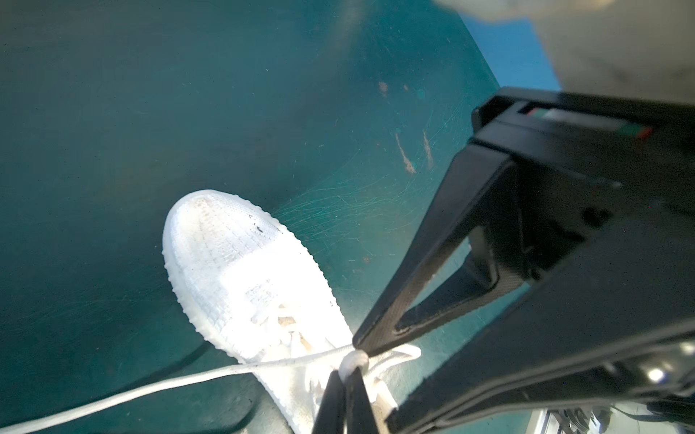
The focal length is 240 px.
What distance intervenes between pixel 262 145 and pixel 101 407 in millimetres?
203

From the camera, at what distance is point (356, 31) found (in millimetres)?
314

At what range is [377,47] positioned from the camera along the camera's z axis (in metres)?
0.325

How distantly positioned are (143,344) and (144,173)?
0.112 m

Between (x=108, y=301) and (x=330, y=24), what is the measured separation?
0.340 metres

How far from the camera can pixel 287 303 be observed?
16.9 centimetres

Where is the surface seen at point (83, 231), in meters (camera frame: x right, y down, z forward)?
(-0.169, -0.002, 0.158)

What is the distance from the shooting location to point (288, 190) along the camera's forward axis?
22.7 cm

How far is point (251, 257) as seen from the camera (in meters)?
0.170

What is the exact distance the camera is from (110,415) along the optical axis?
0.478 feet

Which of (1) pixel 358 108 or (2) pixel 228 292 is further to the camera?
(1) pixel 358 108

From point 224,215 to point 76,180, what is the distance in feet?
0.324

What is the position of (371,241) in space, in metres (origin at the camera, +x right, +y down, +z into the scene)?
(0.029, 0.007, 0.256)

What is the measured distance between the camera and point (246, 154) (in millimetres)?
216

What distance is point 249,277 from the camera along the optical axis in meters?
0.166

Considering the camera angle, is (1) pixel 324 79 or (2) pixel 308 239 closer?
(2) pixel 308 239

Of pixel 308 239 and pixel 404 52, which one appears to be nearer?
pixel 308 239

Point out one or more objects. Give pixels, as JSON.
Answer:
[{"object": "laces", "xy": [353, 362]}]
